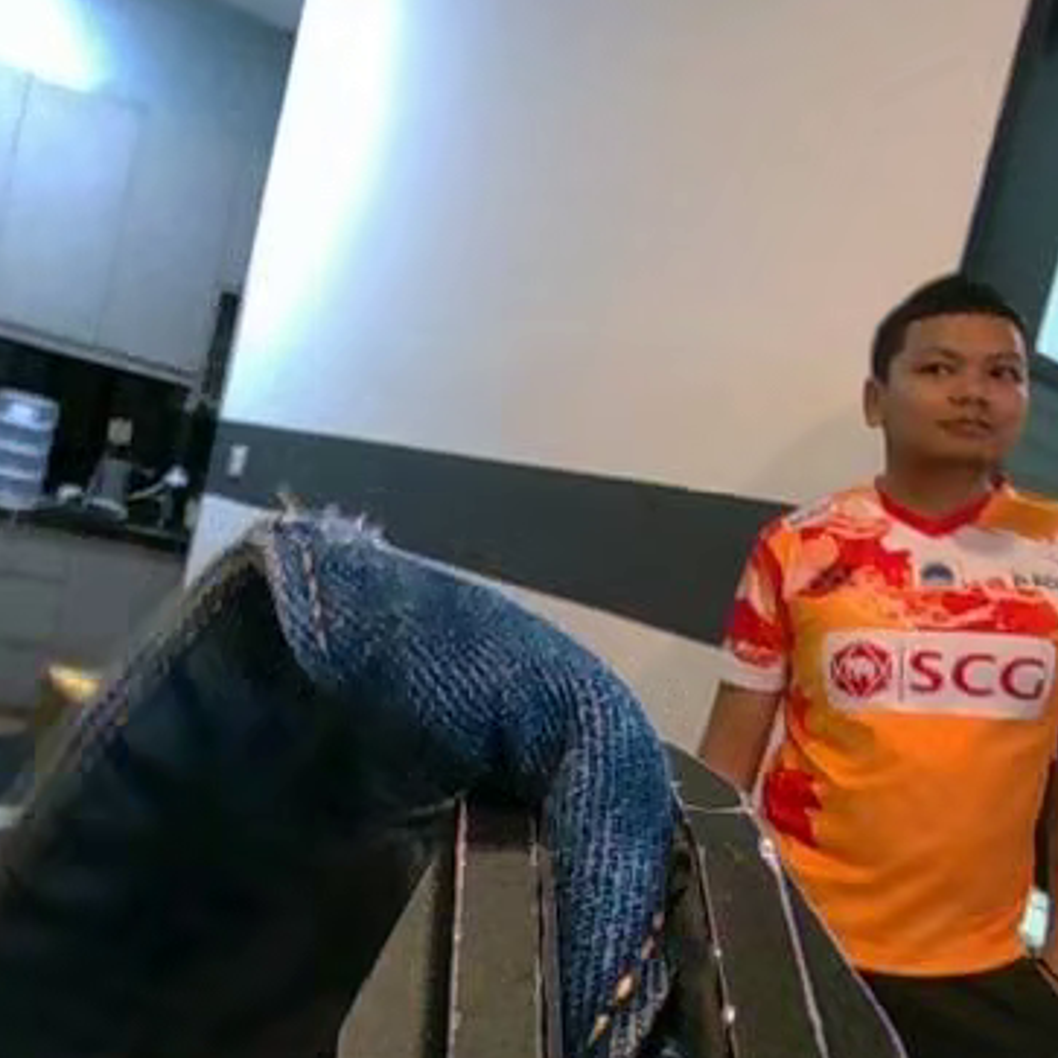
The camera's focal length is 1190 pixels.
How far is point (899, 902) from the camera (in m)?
1.184
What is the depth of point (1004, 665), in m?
1.148
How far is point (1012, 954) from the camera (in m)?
1.199
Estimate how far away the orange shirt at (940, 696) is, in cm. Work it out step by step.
Physical size: about 47.9 cm
Endpoints: (891, 503), (1008, 961)
Size in pixels = sqrt((1008 - 891)^2 + (961 - 503)^2) = 473 px
Depth = focal length * physical size / size in pixels = 1190 * 47.9 / 473 = 120.5 cm
